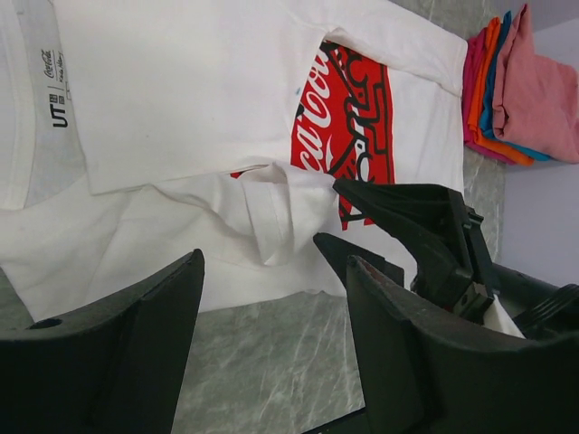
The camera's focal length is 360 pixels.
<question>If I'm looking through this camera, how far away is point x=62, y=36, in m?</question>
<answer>0.224</answer>
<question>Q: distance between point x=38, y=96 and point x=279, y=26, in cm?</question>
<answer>21.9</answer>
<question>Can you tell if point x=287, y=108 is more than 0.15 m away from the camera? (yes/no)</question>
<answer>Yes</answer>
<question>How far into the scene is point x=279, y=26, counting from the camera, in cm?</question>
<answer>33.8</answer>
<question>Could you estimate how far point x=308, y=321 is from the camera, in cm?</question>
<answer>38.1</answer>
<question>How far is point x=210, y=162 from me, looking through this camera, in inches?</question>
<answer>11.6</answer>
